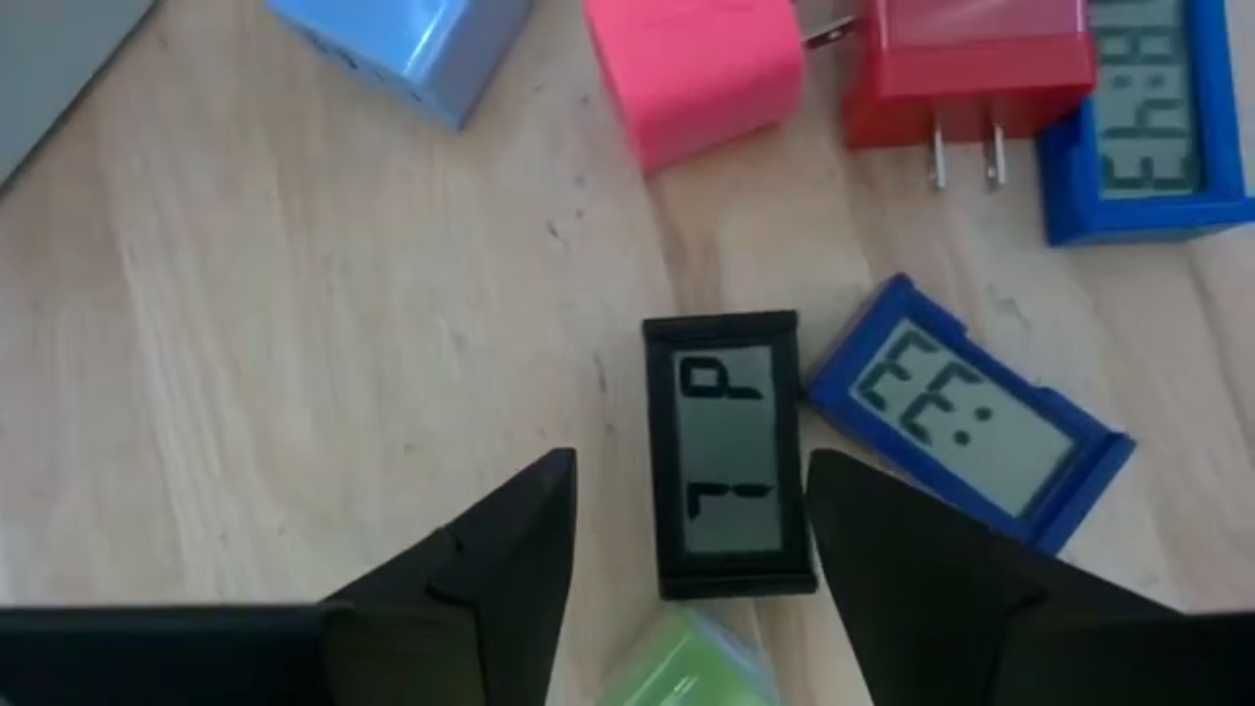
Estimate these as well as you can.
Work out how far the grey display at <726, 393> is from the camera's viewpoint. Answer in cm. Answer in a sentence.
The distance from the camera to the grey display at <726, 393> is 14 cm.
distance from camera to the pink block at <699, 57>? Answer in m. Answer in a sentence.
The pink block at <699, 57> sits 0.12 m from the camera.
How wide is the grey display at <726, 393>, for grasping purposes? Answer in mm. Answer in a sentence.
The width of the grey display at <726, 393> is 21 mm.
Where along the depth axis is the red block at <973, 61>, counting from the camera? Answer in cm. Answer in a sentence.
Looking through the camera, the red block at <973, 61> is about 12 cm away.
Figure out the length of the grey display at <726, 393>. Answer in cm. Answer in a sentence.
In the real world, the longest dimension of the grey display at <726, 393> is about 4 cm.
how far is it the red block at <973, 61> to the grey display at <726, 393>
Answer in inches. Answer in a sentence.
distance from the red block at <973, 61> to the grey display at <726, 393> is roughly 3 in
